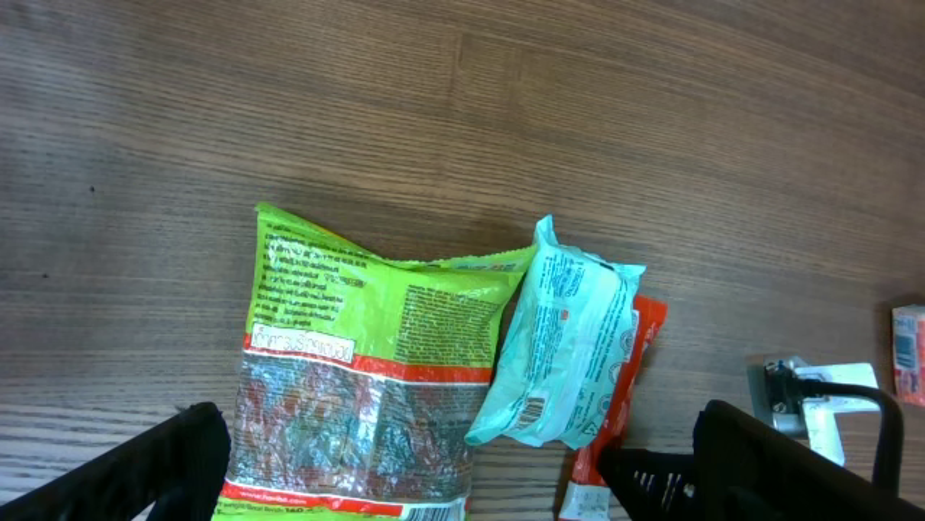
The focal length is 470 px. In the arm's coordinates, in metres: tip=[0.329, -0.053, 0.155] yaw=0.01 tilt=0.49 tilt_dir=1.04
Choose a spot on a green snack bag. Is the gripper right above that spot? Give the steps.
Green snack bag: pixel (370, 332)
Where the gripper would land: (386, 320)
Error right in the picture ≈ -0.007 m
Error up in the picture ≈ -0.006 m
Picture right, in the arm's axes = (cos(yaw), sin(yaw)) = (cos(0.01), sin(0.01)) = (1.000, 0.010)
Picture up, in the arm's axes = (-sin(yaw), cos(yaw)) = (-0.010, 1.000)
Move = error right × picture right + error up × picture up = -0.007 × (1.000, 0.010) + (-0.006) × (-0.010, 1.000) = (-0.007, -0.006) m
New position = tip + move = (0.329, -0.053) + (-0.007, -0.006) = (0.322, -0.059) m
Length of the move = √((-0.007)² + (-0.006)²) = 0.009 m
Lined up (within 0.02 m)? 0.009 < 0.02, so yes
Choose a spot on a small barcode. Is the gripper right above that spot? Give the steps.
Small barcode: pixel (531, 413)
Where the gripper would land: (386, 320)
Error right in the picture ≈ 0.074 m
Error up in the picture ≈ -0.051 m
Picture right, in the arm's axes = (cos(yaw), sin(yaw)) = (cos(0.01), sin(0.01)) = (1.000, 0.010)
Picture up, in the arm's axes = (-sin(yaw), cos(yaw)) = (-0.010, 1.000)
Move = error right × picture right + error up × picture up = 0.074 × (1.000, 0.010) + (-0.051) × (-0.010, 1.000) = (0.075, -0.050) m
New position = tip + move = (0.329, -0.053) + (0.075, -0.050) = (0.404, -0.103) m
Length of the move = √(0.075² + (-0.050)²) = 0.090 m
Lined up (within 0.02 m)? 0.090 ≥ 0.02, so no
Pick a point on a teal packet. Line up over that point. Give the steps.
Teal packet: pixel (573, 330)
Where the gripper would land: (386, 320)
Error right in the picture ≈ 0.099 m
Error up in the picture ≈ -0.009 m
Picture right, in the arm's axes = (cos(yaw), sin(yaw)) = (cos(0.01), sin(0.01)) = (1.000, 0.010)
Picture up, in the arm's axes = (-sin(yaw), cos(yaw)) = (-0.010, 1.000)
Move = error right × picture right + error up × picture up = 0.099 × (1.000, 0.010) + (-0.009) × (-0.010, 1.000) = (0.099, -0.008) m
New position = tip + move = (0.329, -0.053) + (0.099, -0.008) = (0.428, -0.061) m
Length of the move = √(0.099² + (-0.008)²) = 0.099 m
Lined up before moving (within 0.02 m)? 0.099 ≥ 0.02, so no
